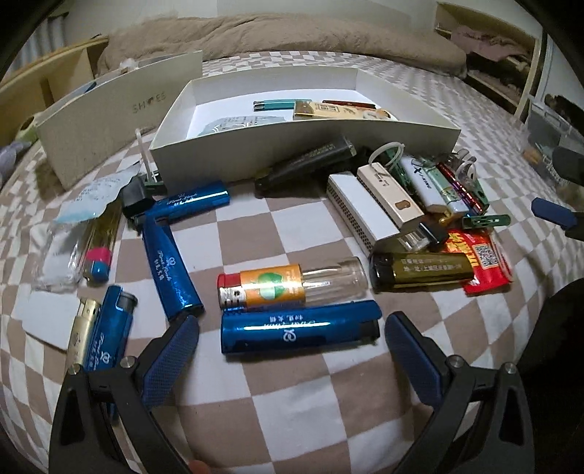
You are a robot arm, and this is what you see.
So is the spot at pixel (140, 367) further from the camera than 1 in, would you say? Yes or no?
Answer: Yes
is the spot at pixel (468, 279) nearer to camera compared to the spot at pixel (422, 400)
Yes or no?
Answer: No
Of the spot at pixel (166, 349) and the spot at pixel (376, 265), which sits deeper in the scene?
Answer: The spot at pixel (376, 265)
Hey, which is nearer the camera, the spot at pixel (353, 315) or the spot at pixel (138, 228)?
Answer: The spot at pixel (353, 315)
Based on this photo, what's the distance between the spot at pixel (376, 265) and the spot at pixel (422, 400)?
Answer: Roughly 3.1 in
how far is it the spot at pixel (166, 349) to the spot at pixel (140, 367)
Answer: Roughly 0.6 in
